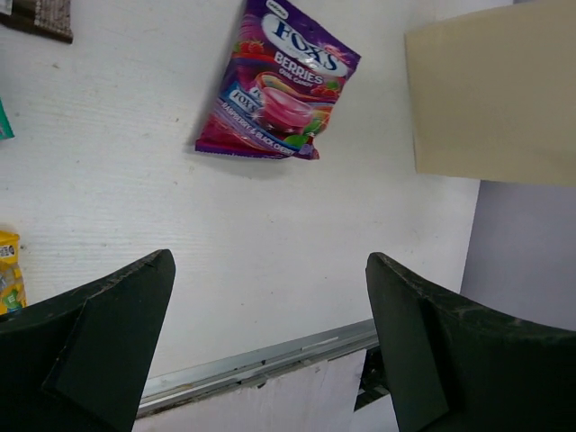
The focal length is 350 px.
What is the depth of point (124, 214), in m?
0.30
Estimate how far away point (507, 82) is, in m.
0.43
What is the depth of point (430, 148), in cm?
54.6
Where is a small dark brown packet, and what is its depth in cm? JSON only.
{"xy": [40, 16], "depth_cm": 22.9}
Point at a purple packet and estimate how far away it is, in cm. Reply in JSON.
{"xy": [279, 81], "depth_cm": 32.9}
